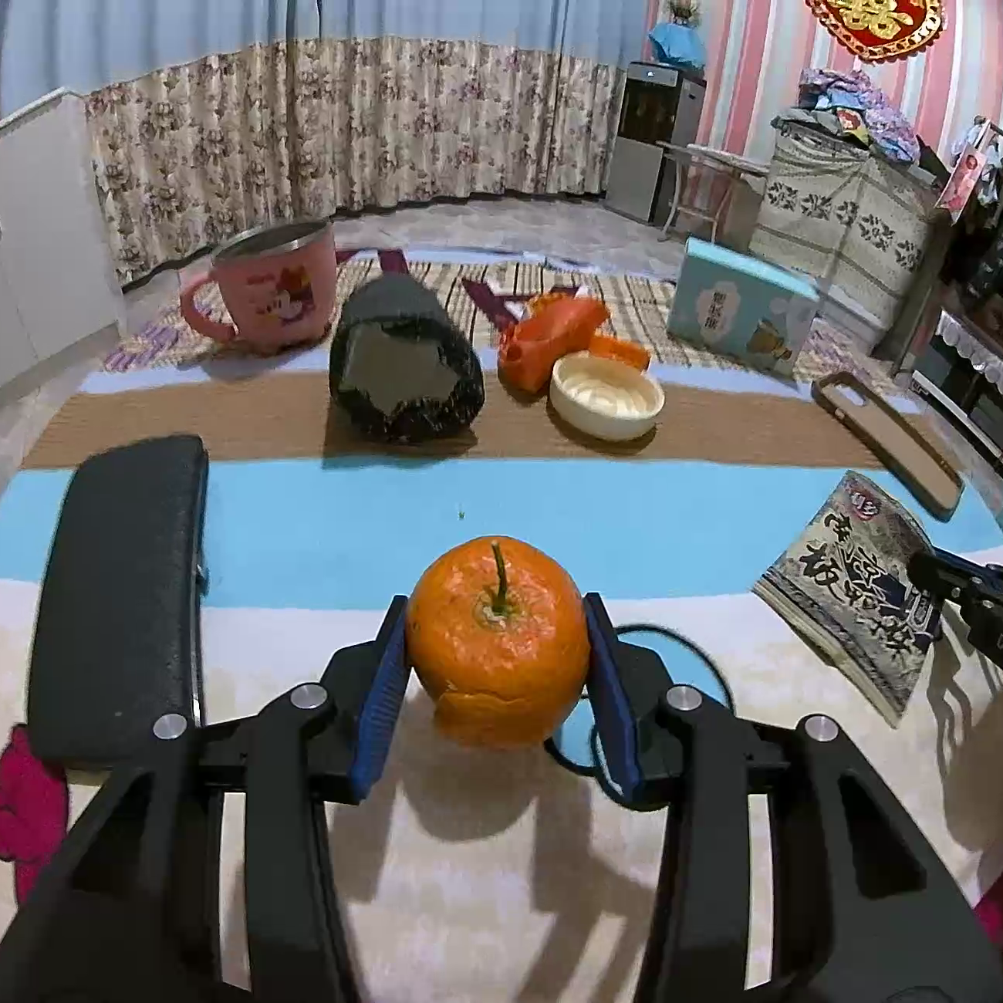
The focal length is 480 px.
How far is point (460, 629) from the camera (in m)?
0.093
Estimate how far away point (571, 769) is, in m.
0.128
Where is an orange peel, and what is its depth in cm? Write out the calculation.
Position in the image: (499, 641)
Edge pixels: (406, 642), (588, 642)
Size in the image = 588 - 406 = 182 px
True size ~ 3.8 cm
Depth = focal length * true size / size in the image = 480 * 3.8 / 182 = 10.0 cm
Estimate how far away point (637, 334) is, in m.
0.326
